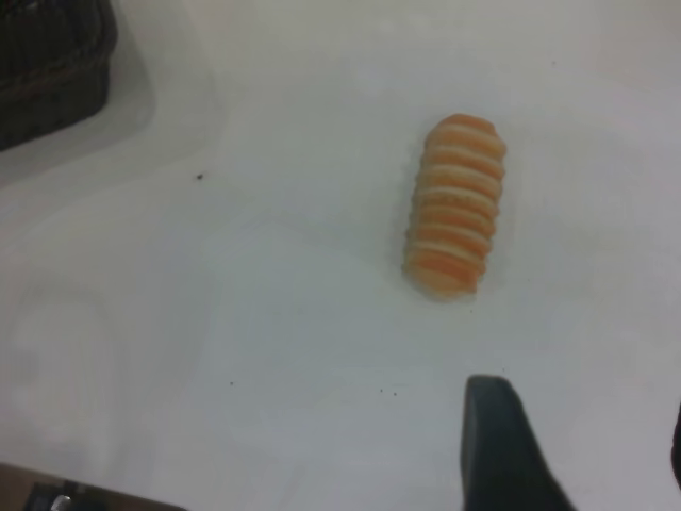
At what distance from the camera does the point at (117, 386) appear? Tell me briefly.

Around 18.9 in.

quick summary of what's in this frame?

A ridged orange-tan piece that looks like bread sits on a white table, with part of a dark container at the top left and dark gripper fingers at the lower right.

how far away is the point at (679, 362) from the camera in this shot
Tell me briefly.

It's roughly 18.5 in from the lens.

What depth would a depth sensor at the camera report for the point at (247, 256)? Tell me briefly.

Approximately 20.3 in.

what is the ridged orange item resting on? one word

Table

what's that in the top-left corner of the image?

It's a dark, box-like object, possibly a container, only partly in view.

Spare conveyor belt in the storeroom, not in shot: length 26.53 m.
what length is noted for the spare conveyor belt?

The spare conveyor belt is noted as 26.53 m long.

